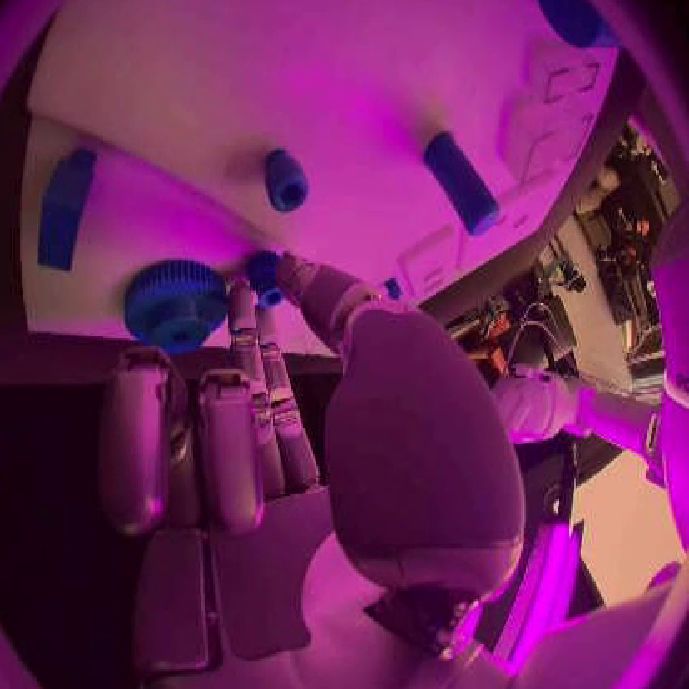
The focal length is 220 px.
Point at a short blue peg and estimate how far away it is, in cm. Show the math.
Pixel: (283, 178)
Endpoints: (287, 152), (287, 212)
Apparent span = 212 - 152 = 60 px
Physical span ≈ 1.8 cm
Depth = focal length * physical span / apparent span = 220 * 1.8 / 60 = 6.6 cm
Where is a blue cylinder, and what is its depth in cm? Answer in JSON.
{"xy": [463, 180], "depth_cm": 6.9}
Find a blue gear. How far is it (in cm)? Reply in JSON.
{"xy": [175, 303], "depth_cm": 9.9}
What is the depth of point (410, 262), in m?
0.18
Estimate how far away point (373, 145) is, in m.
0.07
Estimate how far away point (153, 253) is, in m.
0.08
